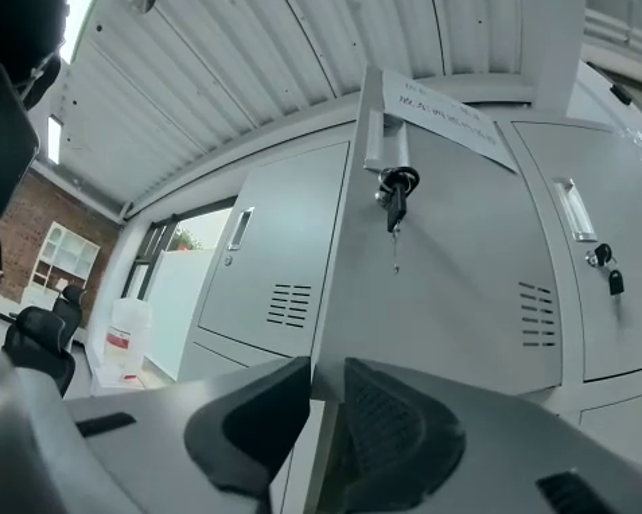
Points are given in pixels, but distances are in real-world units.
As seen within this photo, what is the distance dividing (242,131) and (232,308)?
184.2 cm

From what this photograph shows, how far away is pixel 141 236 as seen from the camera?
2898 millimetres

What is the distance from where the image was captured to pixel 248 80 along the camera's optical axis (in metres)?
1.157

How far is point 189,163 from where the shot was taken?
206.1cm

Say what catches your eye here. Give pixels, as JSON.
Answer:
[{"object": "key", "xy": [395, 194]}]

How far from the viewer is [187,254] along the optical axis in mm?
2013

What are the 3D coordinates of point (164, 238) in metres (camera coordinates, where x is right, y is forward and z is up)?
(-2.218, 2.493, 0.259)

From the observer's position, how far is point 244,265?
374 mm

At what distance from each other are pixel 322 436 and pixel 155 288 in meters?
2.823

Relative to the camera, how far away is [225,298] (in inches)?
14.20

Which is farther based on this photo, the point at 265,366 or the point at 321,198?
the point at 321,198

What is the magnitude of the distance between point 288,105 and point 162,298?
2321 millimetres

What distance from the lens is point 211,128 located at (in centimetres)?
159.2

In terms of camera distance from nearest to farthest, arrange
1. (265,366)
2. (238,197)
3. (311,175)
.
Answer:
1. (265,366)
2. (311,175)
3. (238,197)

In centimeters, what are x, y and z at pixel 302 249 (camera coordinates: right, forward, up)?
(-3.1, 32.8, 1.2)

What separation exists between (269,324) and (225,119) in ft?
6.347

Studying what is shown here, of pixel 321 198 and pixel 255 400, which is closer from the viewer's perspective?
pixel 255 400

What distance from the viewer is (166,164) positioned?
211.0 cm
